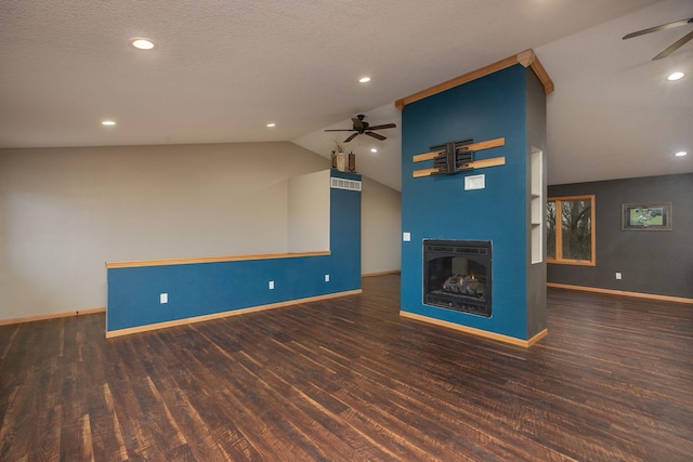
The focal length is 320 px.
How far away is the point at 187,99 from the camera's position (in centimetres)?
363

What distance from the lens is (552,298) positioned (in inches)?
239

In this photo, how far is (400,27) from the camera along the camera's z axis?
268 centimetres

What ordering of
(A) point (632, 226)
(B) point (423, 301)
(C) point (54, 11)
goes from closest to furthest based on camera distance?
(C) point (54, 11)
(B) point (423, 301)
(A) point (632, 226)

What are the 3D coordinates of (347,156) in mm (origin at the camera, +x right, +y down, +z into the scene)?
(13, -1749, 7496)

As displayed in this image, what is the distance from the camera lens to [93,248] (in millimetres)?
5309

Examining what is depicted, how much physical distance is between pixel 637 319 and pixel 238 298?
5886 millimetres

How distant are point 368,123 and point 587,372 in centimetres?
448

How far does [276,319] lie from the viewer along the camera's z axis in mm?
4664

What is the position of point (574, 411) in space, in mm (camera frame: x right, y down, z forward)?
(1621, 1286, 2277)

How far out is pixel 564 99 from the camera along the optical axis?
427 cm

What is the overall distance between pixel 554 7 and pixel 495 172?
1660 millimetres

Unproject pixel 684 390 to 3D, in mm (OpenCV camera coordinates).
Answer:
(2733, 1286, 2586)

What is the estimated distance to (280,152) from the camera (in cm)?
739

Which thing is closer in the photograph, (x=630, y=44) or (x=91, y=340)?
(x=630, y=44)

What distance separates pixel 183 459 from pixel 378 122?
5.33 metres

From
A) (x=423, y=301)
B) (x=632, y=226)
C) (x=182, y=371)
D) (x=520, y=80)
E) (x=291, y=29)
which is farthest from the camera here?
(x=632, y=226)

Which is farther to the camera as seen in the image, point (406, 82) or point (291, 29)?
point (406, 82)

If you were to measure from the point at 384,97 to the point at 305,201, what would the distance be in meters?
3.04

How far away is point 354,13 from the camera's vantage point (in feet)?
7.86

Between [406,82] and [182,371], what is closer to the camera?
[182,371]

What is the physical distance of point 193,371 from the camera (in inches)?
117

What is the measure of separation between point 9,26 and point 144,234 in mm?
4252
